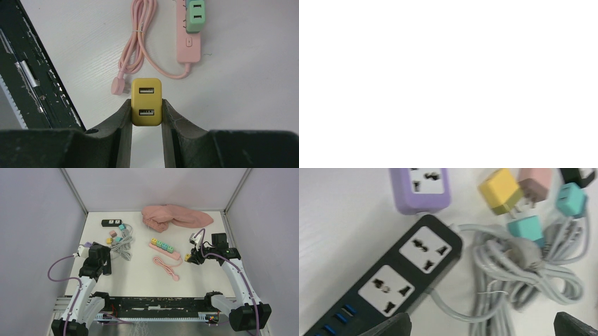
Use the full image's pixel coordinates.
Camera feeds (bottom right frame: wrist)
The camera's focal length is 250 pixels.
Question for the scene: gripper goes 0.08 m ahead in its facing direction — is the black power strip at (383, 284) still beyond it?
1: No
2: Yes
1
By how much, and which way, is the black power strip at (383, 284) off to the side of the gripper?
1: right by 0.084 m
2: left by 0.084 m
2
